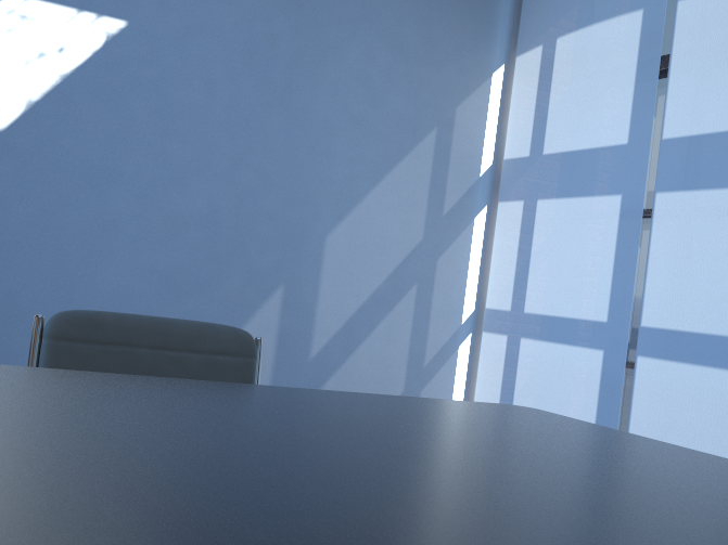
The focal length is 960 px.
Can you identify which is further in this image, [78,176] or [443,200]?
[443,200]

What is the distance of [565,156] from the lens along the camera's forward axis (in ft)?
16.5

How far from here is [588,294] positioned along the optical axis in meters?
4.74

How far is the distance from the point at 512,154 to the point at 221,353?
3453 mm

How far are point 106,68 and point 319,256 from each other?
1.45 meters

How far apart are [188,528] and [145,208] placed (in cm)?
406

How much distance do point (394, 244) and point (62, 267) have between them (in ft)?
5.87

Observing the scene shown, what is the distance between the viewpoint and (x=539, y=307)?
200 inches

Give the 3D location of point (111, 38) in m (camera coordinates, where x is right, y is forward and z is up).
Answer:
(-1.22, 4.66, 1.13)

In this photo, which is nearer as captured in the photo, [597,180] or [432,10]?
[597,180]

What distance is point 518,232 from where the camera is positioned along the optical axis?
17.5 ft

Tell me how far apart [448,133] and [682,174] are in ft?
5.26

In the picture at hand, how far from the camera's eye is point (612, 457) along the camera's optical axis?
166 centimetres

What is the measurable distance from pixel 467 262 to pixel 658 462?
3.93 metres

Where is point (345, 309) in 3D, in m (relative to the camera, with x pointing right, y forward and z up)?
(-0.10, 5.26, -0.20)

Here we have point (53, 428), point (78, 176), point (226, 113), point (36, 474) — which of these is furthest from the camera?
point (226, 113)

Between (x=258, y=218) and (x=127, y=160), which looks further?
(x=258, y=218)

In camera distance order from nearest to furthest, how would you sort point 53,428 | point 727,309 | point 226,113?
point 53,428 < point 727,309 < point 226,113

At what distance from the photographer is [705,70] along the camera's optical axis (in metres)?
4.21

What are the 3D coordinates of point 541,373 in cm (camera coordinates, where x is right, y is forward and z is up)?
(93, 499, -52)

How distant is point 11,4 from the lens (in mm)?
4450

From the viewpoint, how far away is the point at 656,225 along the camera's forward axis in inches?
172

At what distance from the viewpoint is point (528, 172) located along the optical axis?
5319 millimetres
